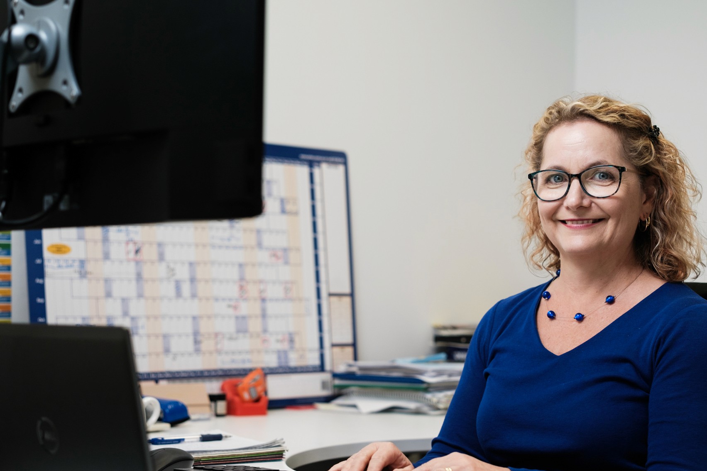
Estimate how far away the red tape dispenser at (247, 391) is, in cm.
203.3
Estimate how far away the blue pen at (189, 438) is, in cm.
137.8
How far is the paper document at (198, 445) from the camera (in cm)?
134.7
